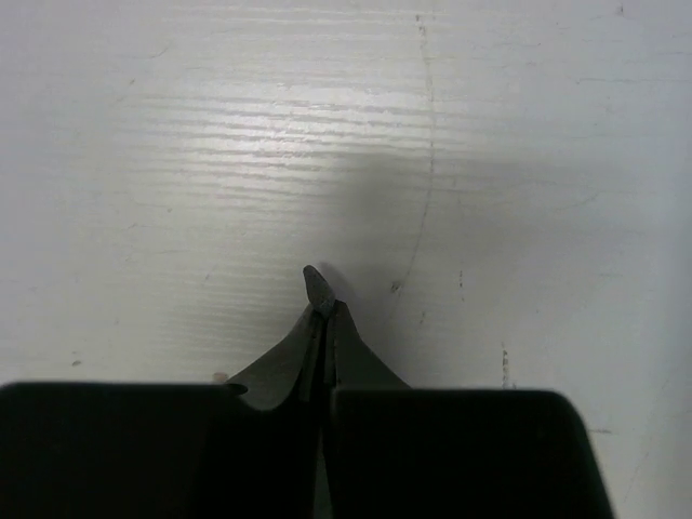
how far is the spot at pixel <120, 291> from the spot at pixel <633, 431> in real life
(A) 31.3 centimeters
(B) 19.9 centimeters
(B) 19.9 centimeters
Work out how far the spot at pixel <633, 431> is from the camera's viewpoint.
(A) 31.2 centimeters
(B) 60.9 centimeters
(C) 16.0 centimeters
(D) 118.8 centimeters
(C) 16.0 centimeters
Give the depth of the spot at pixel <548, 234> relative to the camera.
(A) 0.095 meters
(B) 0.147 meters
(B) 0.147 meters
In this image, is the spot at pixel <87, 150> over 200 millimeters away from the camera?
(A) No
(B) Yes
(A) No
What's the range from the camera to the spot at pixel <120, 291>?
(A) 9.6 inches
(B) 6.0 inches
(B) 6.0 inches
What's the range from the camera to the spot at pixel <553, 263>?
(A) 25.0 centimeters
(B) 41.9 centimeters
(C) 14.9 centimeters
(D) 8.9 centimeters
(C) 14.9 centimeters
